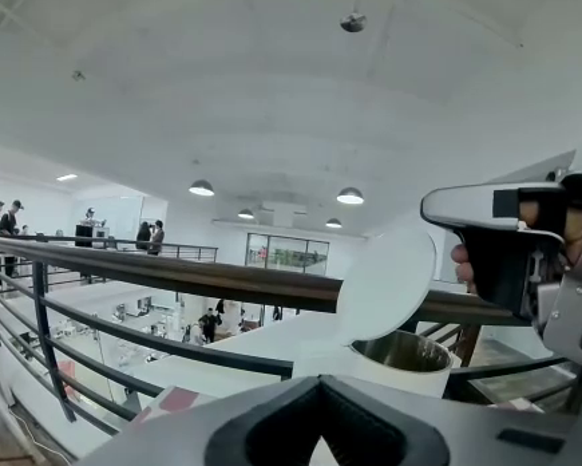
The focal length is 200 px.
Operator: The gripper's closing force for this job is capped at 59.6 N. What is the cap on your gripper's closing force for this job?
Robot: 59.6 N
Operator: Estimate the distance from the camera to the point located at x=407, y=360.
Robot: Its depth is about 20.6 centimeters.
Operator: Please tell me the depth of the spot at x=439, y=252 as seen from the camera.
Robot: That's 272.0 centimeters.
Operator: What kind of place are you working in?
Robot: An upper level overlooking a large white indoor space
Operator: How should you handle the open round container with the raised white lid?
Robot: Grip it gently by its sides and keep it upright so it doesn't tip over.
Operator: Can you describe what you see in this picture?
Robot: A white container with its lid raised stands near a dark railing, with people, hanging lamps and a busy lower floor beyond, and a hand holding a black and white device at the right.
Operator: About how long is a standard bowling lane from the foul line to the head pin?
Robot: About 18 metres (60 feet)
